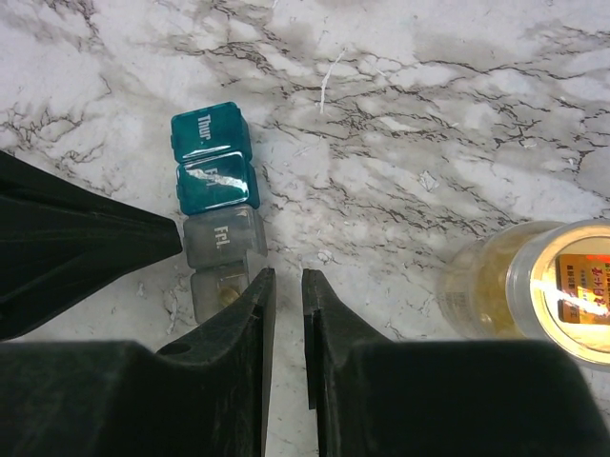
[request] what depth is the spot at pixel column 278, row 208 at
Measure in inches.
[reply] Approximately 8.3 inches.
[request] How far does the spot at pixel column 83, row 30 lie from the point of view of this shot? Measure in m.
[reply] Approximately 0.252 metres.
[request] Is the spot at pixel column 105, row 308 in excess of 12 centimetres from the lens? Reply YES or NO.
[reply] YES.
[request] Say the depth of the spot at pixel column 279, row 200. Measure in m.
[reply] Approximately 0.211 metres.
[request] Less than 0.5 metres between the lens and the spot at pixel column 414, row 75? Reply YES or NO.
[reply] YES.
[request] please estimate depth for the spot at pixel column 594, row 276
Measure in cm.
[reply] Approximately 9.6 centimetres.
